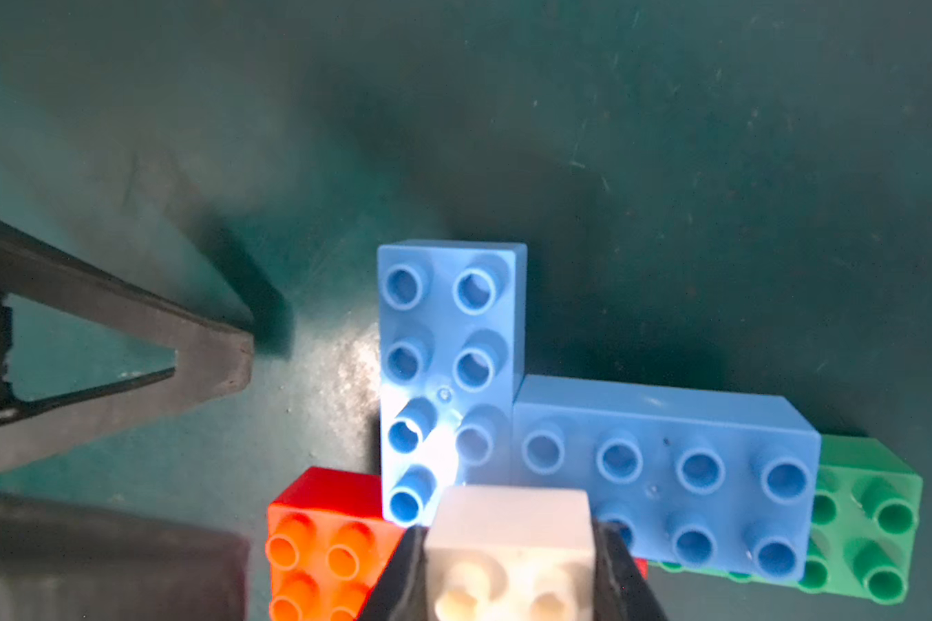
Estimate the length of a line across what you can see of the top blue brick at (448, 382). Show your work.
Actual size ≈ 3.4 cm
Opposite edges: (381, 382), (520, 382)
Apparent size = 520 - 381 = 139 px
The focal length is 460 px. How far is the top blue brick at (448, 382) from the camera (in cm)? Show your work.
Depth = focal length · actual size / apparent size = 460 · 3.4 / 139 = 11.3 cm
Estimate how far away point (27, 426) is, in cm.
11.4
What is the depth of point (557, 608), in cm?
7.8
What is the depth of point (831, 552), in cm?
11.1
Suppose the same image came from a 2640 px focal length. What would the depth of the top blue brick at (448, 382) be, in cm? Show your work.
Depth = focal length · actual size / apparent size = 2640 · 3.4 / 139 = 64.6 cm
